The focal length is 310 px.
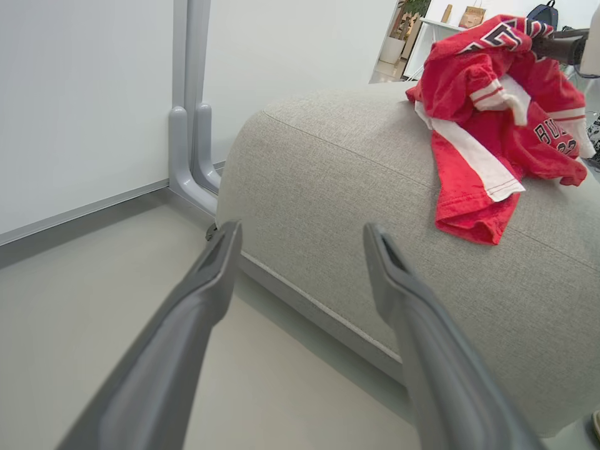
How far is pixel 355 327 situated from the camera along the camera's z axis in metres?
0.426

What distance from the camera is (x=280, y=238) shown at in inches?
17.44

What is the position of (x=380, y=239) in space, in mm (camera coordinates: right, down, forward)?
(27, 5, 104)

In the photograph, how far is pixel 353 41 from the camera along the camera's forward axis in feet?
3.682

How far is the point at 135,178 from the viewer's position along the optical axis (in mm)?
641

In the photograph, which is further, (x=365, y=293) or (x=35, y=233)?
(x=35, y=233)

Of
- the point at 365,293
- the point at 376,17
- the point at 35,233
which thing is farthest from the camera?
the point at 376,17

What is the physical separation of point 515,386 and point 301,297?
0.936 feet

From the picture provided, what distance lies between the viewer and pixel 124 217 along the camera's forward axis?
688mm

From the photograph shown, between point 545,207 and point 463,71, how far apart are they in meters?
0.179

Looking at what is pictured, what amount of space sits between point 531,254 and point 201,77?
2.197ft

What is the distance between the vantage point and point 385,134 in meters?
0.401

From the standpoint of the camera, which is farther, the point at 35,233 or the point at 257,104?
the point at 257,104

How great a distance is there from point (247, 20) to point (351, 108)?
41.4 cm

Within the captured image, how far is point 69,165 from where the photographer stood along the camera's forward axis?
1.691ft

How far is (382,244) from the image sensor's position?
0.102 metres

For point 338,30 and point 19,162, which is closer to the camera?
point 19,162

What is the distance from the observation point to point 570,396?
1.023 ft

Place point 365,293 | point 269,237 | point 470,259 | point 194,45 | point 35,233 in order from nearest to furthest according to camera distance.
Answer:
point 470,259
point 365,293
point 269,237
point 35,233
point 194,45

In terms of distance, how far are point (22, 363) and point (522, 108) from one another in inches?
27.92

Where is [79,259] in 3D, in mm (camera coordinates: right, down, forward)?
(-420, 66, 557)

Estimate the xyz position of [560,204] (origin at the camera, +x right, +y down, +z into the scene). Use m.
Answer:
(0.293, -0.023, 0.338)

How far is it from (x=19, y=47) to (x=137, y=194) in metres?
0.328
